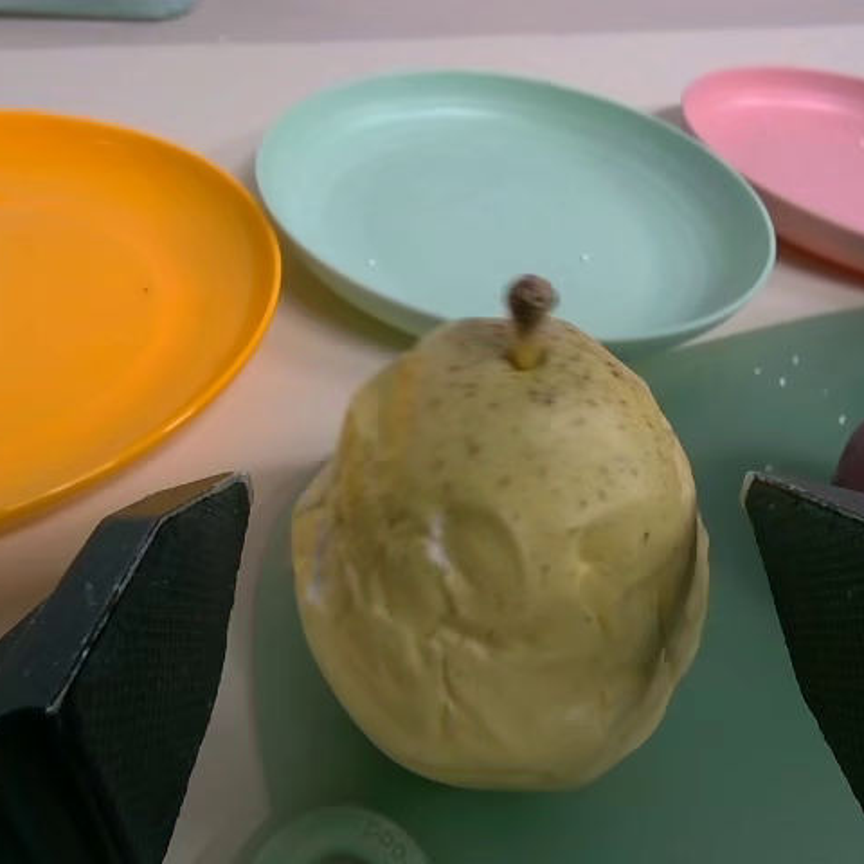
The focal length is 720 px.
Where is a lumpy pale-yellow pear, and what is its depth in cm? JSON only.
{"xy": [501, 540], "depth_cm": 8.4}
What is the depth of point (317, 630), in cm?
10.5
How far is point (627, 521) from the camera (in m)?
0.087
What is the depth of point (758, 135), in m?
0.372
